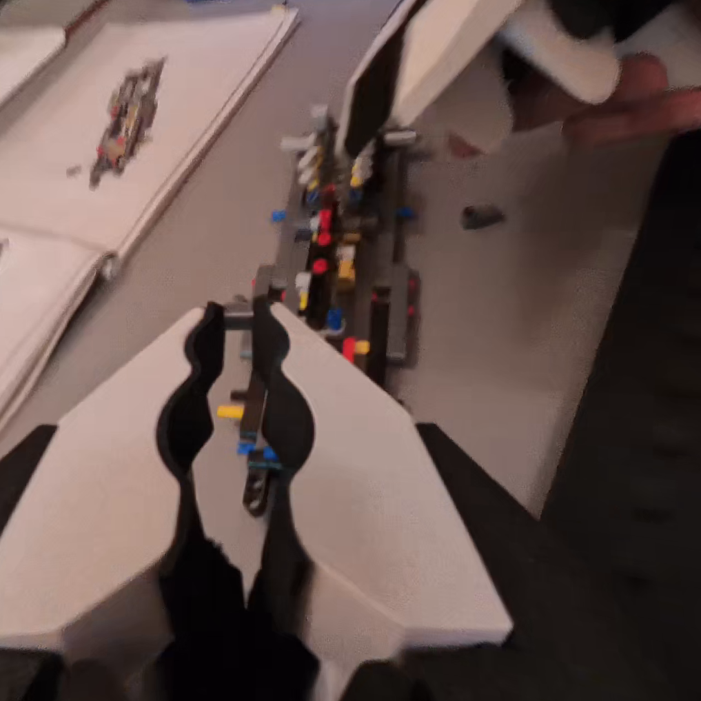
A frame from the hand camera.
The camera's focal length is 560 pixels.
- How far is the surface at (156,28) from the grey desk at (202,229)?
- about 27.5 cm
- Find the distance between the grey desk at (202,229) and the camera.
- about 31.1 cm
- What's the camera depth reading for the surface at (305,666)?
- about 17.7 cm
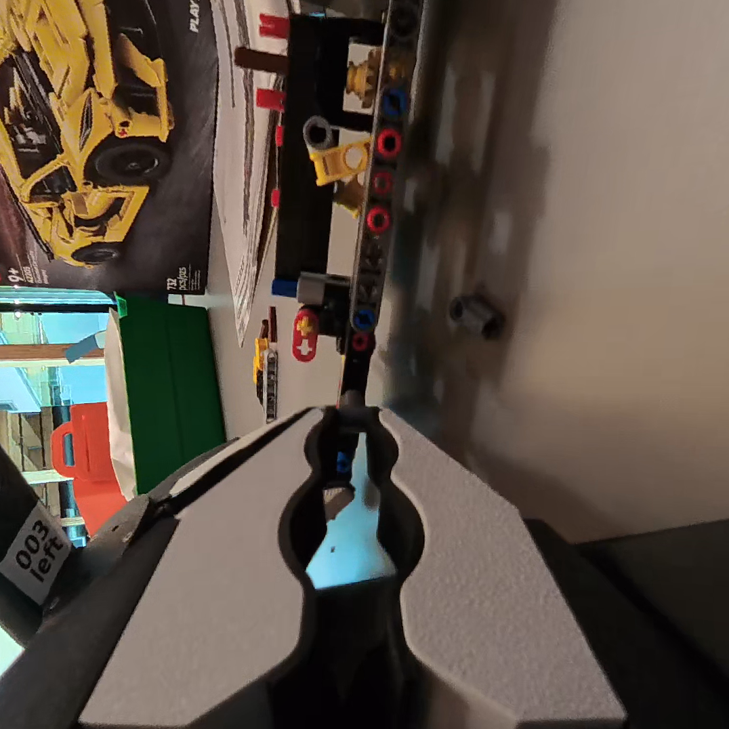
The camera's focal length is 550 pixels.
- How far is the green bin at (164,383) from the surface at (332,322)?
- about 51.1 cm
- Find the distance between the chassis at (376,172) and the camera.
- about 14.7 cm
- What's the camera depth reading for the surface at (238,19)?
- about 35.9 cm
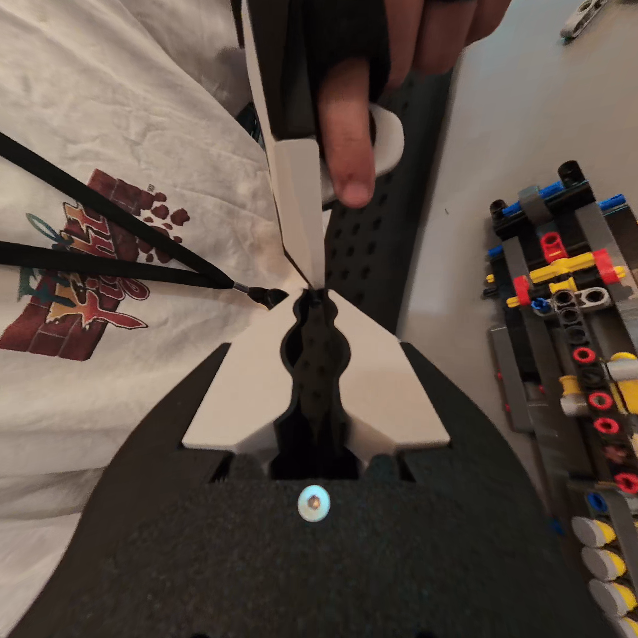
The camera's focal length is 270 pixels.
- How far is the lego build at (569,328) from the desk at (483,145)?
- about 15.4 cm
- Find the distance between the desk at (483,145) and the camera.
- about 18.9 cm
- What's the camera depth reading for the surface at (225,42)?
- about 27.0 cm
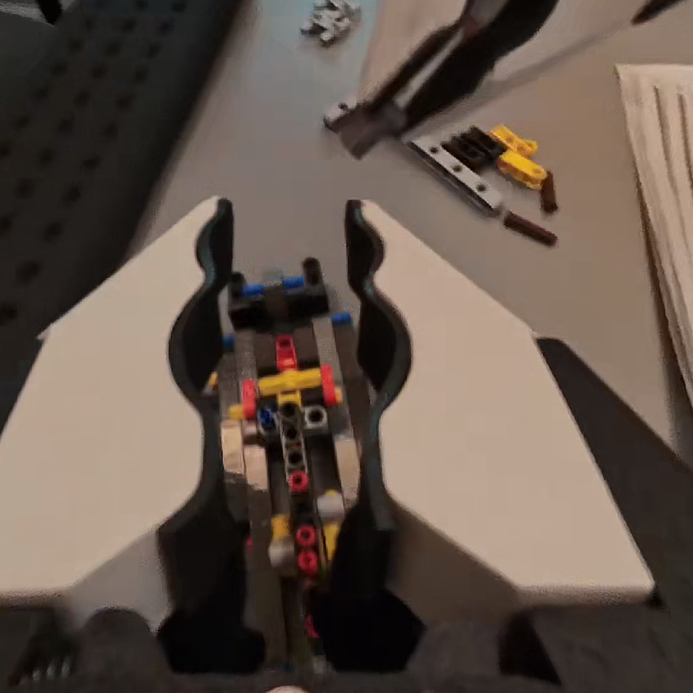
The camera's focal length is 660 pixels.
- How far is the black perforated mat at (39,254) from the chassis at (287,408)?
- about 13.5 cm
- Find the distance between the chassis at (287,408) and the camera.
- about 22.3 cm
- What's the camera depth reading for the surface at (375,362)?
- about 11.0 cm
